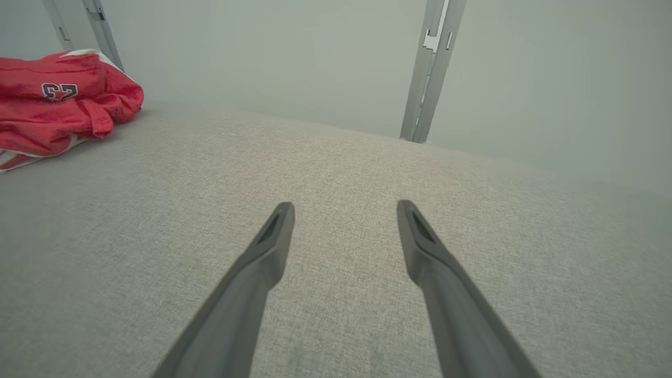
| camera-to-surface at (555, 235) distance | 24.8 cm. |
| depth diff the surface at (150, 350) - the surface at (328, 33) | -47.0 cm. |
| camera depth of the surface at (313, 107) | 74.5 cm. |
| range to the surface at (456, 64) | 59.0 cm. |
